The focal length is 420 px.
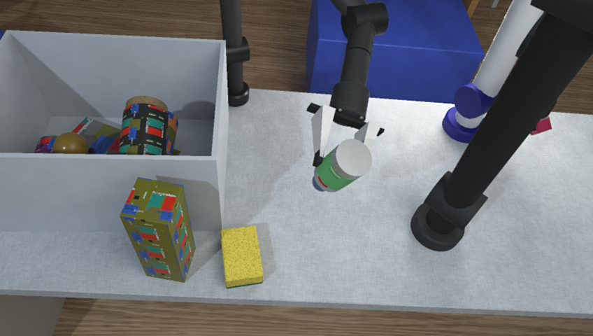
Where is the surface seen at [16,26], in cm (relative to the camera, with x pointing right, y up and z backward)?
(-149.5, 75.6, -225.5)

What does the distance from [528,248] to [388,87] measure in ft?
3.903

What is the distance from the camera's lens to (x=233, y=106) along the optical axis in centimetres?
101.8

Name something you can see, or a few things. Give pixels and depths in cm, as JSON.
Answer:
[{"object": "box", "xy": [159, 228], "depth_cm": 59.8}, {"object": "bottle", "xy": [342, 166], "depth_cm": 52.8}, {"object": "jar", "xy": [144, 127], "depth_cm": 73.1}, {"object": "ball", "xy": [70, 144], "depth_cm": 74.6}]

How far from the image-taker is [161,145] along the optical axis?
2.445 ft

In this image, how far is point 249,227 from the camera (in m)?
0.788

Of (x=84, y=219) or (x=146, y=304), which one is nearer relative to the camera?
(x=84, y=219)

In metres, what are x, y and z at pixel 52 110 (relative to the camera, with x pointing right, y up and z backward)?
(-0.541, 0.128, -0.935)

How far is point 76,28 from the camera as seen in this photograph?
90.24 inches

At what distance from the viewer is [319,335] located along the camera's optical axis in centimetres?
142.5

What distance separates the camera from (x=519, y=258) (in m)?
0.843

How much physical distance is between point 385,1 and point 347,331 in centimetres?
143.7

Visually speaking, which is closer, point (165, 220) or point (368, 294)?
point (165, 220)

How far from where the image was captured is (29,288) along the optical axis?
71.6 cm

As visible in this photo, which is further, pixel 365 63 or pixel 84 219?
pixel 84 219

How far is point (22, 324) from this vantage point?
1.166 metres

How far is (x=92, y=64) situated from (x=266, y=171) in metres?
0.411

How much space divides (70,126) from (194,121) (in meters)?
0.268
